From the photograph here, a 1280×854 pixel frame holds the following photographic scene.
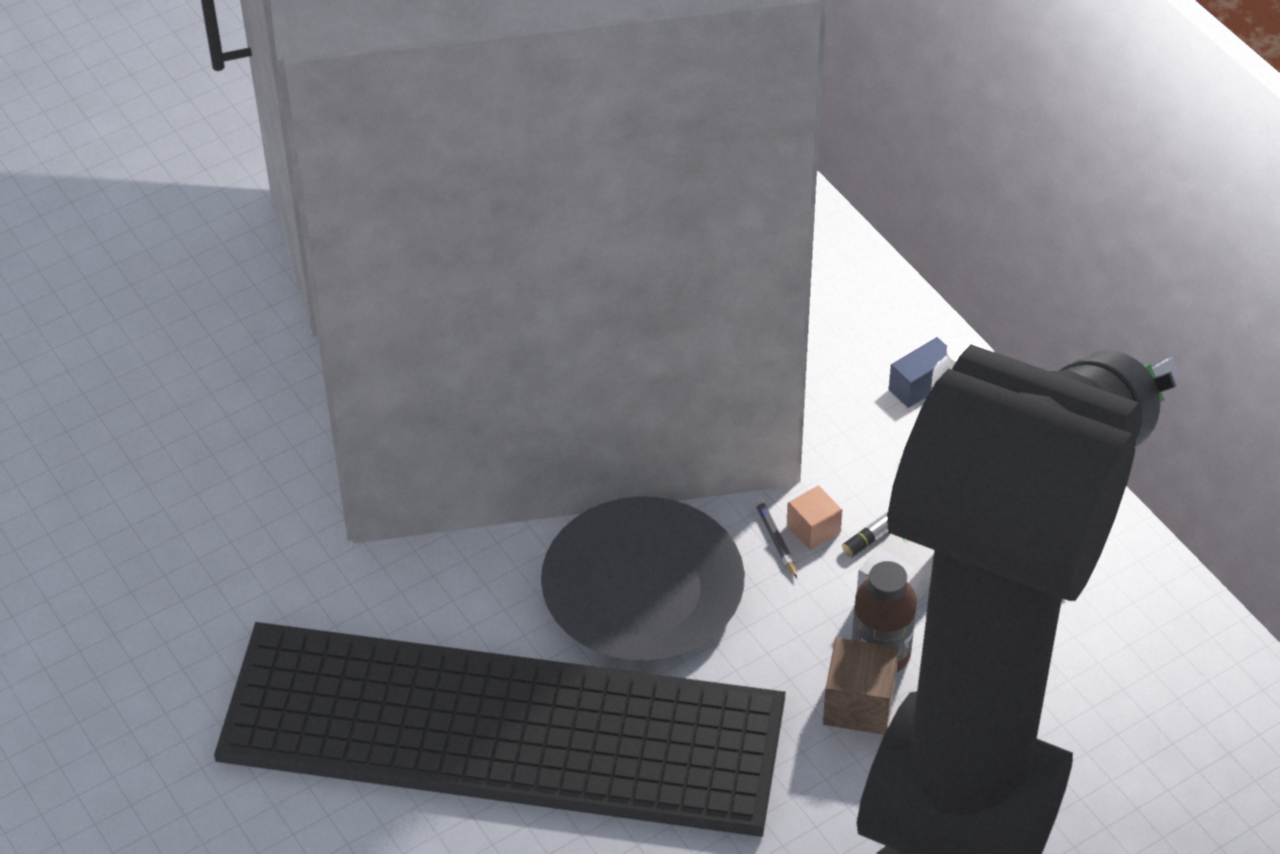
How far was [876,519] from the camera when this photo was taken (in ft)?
7.754

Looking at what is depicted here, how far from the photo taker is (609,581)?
233.6cm

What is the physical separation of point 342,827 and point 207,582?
0.268m

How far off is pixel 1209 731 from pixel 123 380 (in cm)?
97.6

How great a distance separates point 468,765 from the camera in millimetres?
2207

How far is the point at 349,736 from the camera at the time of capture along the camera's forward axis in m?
2.229

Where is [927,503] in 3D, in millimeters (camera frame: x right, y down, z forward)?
(171, 45, 1687)

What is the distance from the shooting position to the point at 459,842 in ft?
7.161

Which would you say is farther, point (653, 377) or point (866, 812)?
point (653, 377)

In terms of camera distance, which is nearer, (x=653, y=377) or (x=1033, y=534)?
(x=1033, y=534)

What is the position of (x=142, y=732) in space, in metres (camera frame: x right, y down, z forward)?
(-0.394, 0.242, 2.250)

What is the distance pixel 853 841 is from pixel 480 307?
500 mm

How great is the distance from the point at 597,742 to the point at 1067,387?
553 mm

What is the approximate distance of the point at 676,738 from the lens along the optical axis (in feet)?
7.288

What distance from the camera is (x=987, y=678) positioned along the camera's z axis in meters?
1.804

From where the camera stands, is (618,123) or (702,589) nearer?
(618,123)

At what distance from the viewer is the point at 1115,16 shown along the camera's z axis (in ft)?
8.529
